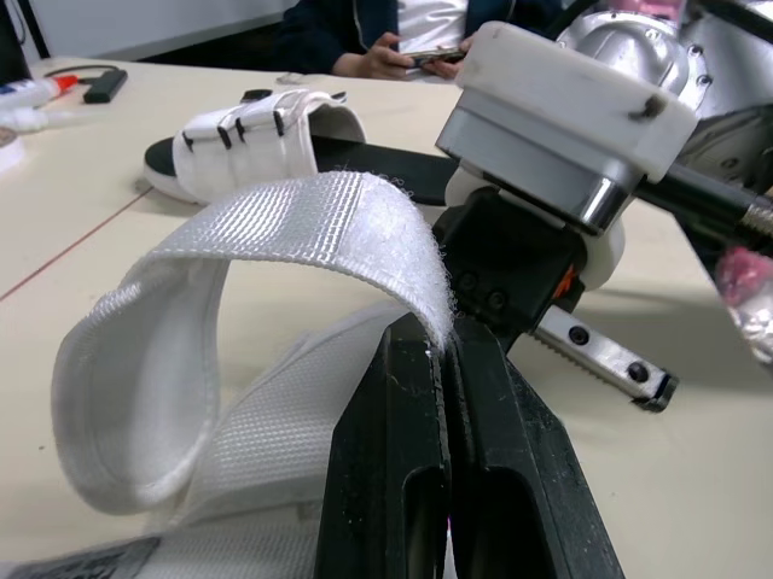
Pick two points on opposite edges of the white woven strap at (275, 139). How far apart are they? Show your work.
Physical size ~ 13.7 cm
Edges: (175, 166), (356, 118)
Size in the image = sqrt((356 - 175)**2 + (166 - 118)**2) = 187 px
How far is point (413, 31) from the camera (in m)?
1.019
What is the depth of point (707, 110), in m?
0.166
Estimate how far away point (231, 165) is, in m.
0.320
